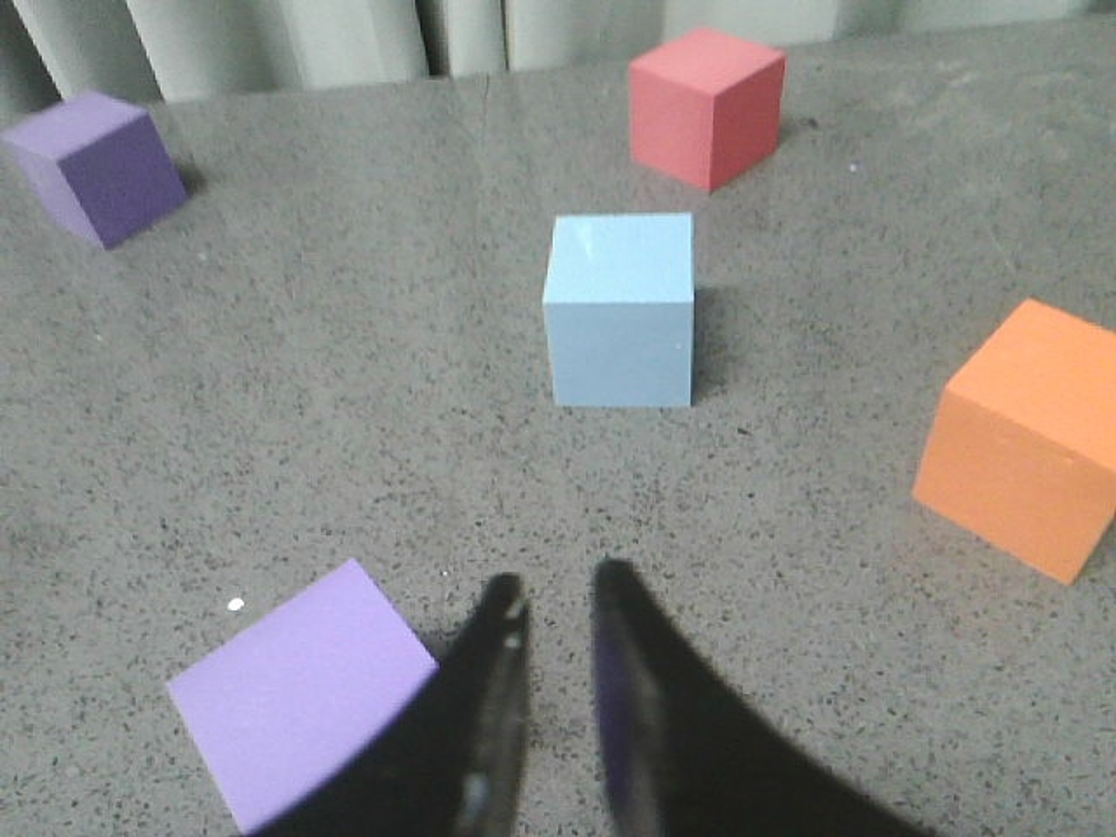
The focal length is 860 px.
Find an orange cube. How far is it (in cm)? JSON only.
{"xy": [1024, 436], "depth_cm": 27.6}
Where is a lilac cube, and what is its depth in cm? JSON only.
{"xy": [300, 689], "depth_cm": 23.5}
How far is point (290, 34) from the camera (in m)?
0.625
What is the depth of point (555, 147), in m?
0.536
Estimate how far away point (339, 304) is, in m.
0.447
